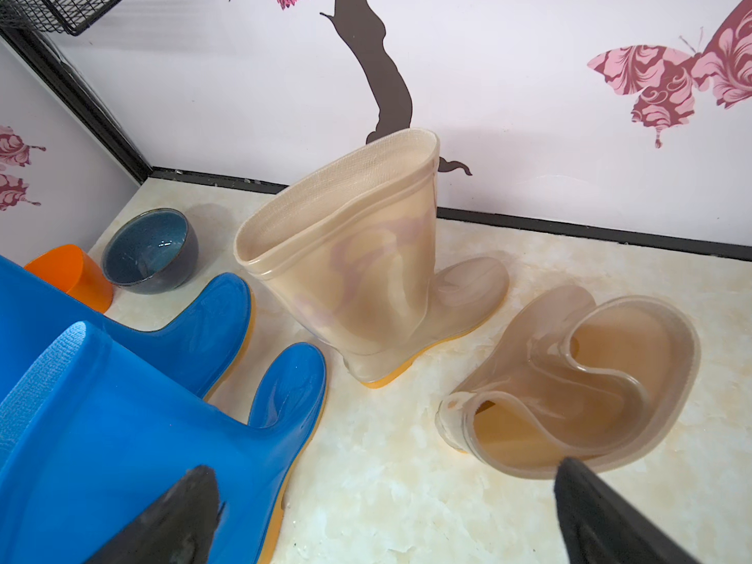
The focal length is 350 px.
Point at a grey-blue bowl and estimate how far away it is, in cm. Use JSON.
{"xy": [153, 251], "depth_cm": 59.4}
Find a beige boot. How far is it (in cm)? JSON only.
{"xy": [338, 244], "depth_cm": 25.4}
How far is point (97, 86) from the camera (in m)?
0.633
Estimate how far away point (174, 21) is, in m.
0.488
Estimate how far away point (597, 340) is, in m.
0.182
